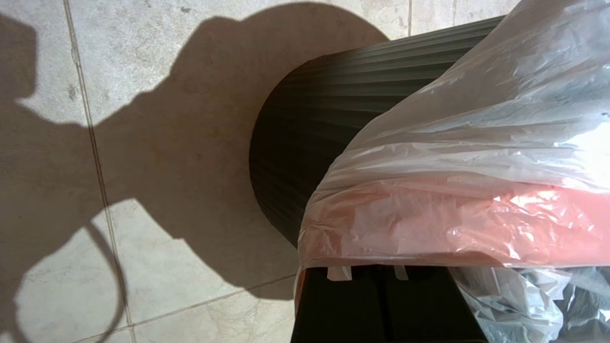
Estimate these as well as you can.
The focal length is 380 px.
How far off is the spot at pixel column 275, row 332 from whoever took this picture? Approx. 390 millimetres.
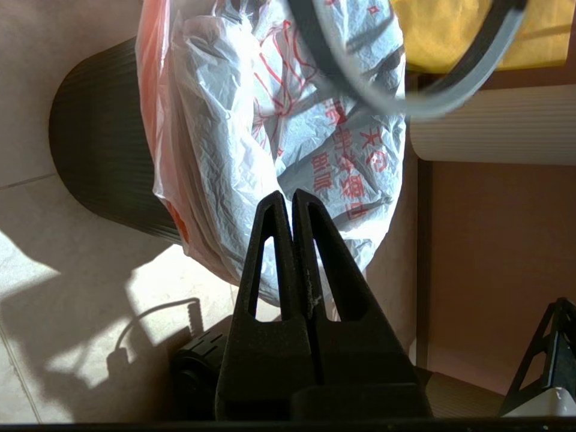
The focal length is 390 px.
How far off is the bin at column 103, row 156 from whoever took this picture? Approx. 323 millimetres.
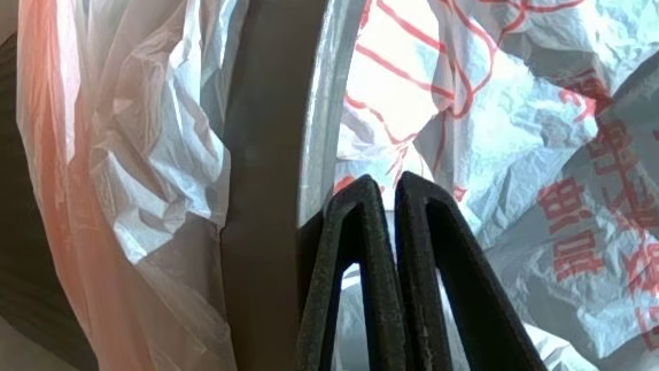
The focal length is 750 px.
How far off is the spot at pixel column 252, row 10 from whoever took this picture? Approx. 114 millimetres.
